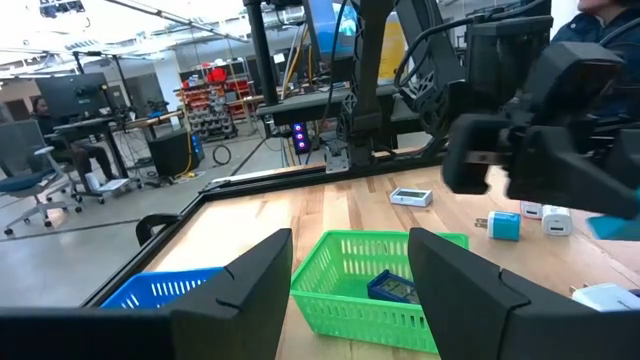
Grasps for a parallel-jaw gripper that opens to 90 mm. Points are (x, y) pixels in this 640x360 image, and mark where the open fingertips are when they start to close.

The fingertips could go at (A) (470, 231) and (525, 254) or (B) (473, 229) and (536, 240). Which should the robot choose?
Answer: B

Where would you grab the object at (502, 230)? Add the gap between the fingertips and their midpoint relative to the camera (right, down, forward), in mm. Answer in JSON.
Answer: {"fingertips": [[478, 224], [536, 241]], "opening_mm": 70, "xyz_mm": [223, 60, 393]}

